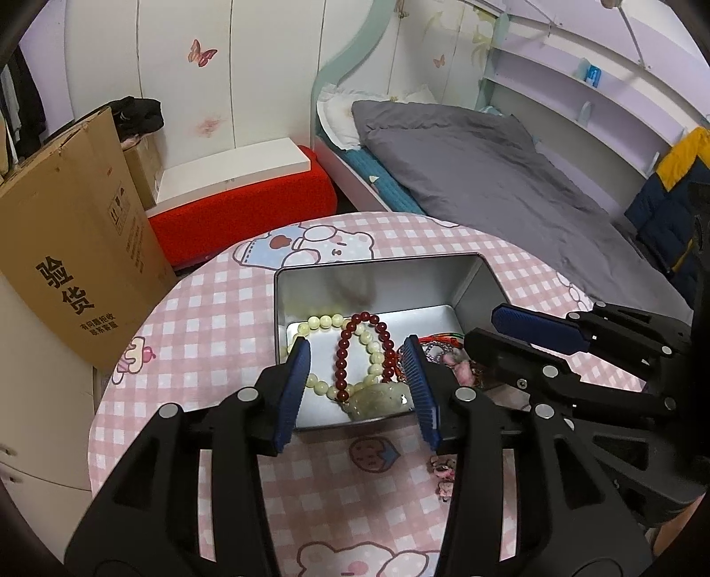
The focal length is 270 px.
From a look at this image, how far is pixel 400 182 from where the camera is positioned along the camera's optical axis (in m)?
0.853

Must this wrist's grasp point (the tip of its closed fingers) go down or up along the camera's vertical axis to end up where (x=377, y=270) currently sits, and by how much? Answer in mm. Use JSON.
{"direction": "up", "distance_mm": 37}

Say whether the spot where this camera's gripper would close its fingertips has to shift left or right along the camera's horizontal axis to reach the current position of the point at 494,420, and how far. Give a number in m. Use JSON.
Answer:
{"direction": "right", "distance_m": 0.039}

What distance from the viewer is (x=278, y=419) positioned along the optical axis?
0.069 meters

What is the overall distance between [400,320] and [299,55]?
4.023ft

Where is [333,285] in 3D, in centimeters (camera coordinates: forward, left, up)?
(17.7, 1.5, -0.7)

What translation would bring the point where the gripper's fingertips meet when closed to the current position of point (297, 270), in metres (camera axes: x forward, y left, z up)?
(0.029, 0.035, 0.037)

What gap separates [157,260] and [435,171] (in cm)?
98.5

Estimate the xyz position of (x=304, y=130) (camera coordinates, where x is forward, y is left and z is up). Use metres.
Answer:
(1.199, 0.257, 0.704)

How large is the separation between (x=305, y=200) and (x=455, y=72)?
1205mm

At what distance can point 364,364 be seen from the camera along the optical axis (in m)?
0.189

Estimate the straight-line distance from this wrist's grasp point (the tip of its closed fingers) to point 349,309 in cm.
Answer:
7.3

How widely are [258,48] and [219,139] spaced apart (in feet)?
1.470

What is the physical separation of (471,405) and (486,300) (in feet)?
0.416

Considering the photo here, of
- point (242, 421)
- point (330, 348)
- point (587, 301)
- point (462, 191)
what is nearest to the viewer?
point (242, 421)

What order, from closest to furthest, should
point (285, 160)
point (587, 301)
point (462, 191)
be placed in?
point (587, 301) → point (462, 191) → point (285, 160)

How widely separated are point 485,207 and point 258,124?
1.016 m

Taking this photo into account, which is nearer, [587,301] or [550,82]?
[587,301]

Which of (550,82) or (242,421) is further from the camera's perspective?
(550,82)

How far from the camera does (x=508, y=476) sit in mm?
135

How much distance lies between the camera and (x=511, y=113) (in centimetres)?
134.9

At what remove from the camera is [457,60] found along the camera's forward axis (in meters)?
1.164

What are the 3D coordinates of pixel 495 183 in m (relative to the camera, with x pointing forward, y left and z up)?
(0.814, -0.470, 0.306)

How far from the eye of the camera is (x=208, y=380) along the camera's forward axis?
0.167 metres

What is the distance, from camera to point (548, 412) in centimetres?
6.0

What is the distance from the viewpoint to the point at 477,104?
1.457 meters

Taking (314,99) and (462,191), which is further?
(314,99)
